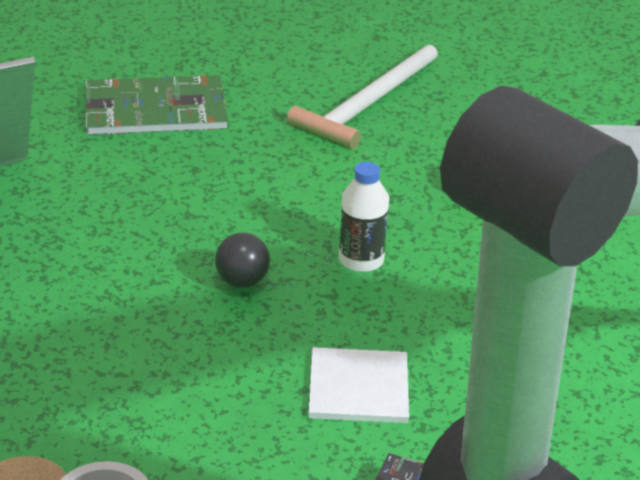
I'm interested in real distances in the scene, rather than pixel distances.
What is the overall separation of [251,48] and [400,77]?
0.840 feet

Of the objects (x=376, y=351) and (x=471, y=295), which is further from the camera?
(x=471, y=295)

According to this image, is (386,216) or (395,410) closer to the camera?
(395,410)

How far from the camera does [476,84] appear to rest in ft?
6.763

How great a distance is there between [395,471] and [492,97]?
505mm

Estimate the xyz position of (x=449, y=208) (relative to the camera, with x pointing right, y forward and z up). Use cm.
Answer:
(17.2, 178.4, 4.2)

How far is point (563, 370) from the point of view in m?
1.527

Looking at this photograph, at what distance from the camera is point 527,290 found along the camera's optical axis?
1002 mm

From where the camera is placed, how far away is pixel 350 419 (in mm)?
1447

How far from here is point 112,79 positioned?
2.004m

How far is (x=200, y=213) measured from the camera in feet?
5.750

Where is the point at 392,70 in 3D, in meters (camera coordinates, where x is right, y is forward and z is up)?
(0.110, 2.035, 0.257)

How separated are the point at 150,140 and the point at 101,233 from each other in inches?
9.10

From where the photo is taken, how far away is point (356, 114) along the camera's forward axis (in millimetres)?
1964

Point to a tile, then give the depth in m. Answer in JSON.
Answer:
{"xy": [359, 385], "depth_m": 1.481}

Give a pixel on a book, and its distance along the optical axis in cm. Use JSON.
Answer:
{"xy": [155, 105], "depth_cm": 194.7}

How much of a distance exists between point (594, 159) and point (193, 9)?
1.410 metres

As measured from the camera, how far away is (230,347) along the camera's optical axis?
5.044 ft

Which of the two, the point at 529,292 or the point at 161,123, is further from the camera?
the point at 161,123
